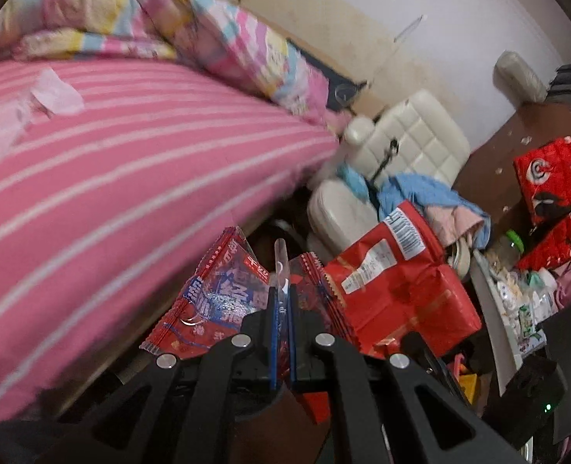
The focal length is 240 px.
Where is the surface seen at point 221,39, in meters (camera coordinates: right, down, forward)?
(-0.192, -0.594, 0.541)

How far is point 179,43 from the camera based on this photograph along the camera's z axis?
528mm

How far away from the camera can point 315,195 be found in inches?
26.13

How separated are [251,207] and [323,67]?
1.183 metres

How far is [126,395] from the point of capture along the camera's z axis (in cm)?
4.2

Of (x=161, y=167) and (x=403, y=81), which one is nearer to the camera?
(x=161, y=167)

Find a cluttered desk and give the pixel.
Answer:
(517, 299)

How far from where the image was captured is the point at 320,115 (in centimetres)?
104.2

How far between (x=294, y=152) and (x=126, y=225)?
1.702 ft

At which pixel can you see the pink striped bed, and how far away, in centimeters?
(109, 183), 23.7 centimeters

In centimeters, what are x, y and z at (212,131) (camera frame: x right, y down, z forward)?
(-15.1, -21.0, 45.5)

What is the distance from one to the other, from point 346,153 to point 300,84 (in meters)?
0.456

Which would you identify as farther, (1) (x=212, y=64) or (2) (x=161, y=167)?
(1) (x=212, y=64)

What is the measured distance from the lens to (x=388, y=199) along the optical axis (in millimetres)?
846

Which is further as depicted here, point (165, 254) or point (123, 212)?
point (165, 254)

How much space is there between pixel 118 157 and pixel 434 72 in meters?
1.731

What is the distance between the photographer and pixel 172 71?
1.749 ft

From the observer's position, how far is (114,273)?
221 millimetres

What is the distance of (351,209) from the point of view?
68.4cm
